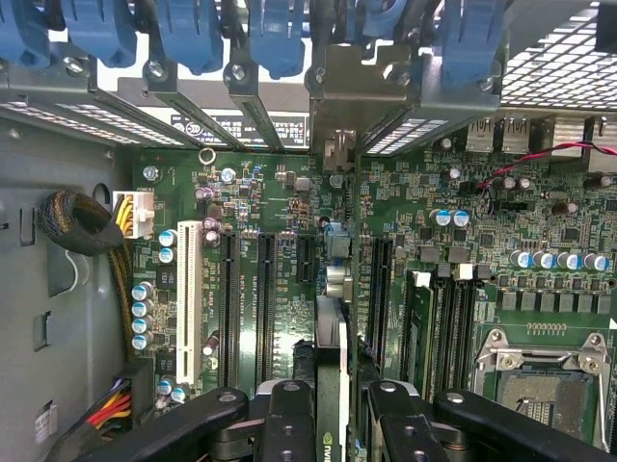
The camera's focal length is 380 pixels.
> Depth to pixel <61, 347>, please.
6.4 inches
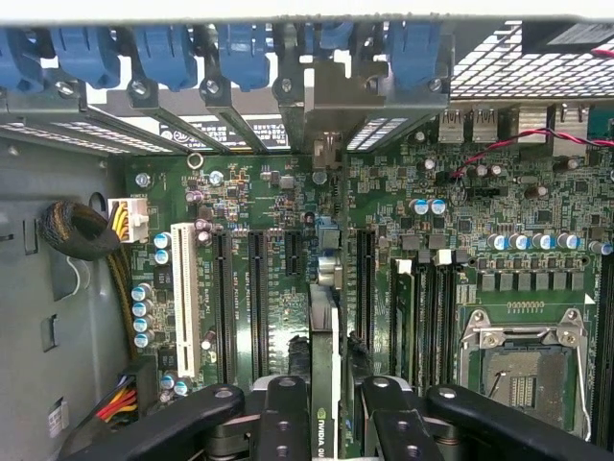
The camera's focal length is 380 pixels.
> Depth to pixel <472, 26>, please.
3.7 inches
